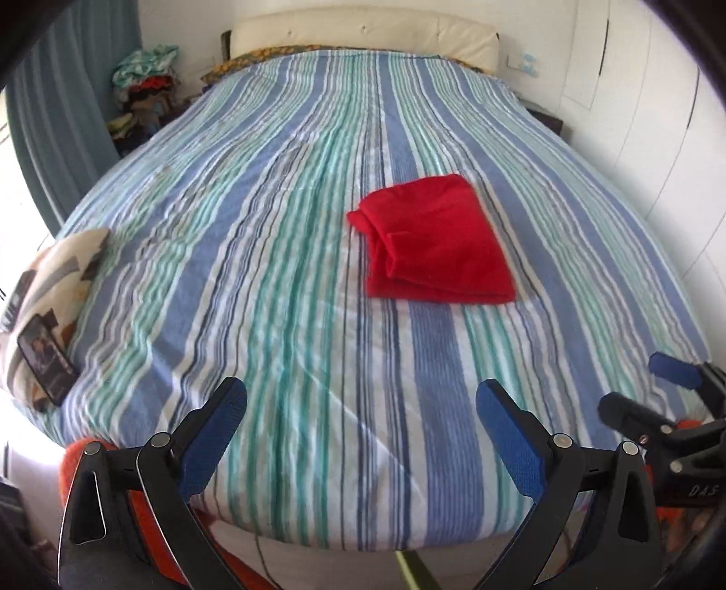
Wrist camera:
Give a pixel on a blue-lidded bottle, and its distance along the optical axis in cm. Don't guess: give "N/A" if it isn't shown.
N/A
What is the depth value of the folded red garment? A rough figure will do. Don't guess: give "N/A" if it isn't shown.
approximately 34 cm
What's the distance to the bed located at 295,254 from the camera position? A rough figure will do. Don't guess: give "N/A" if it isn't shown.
approximately 38 cm
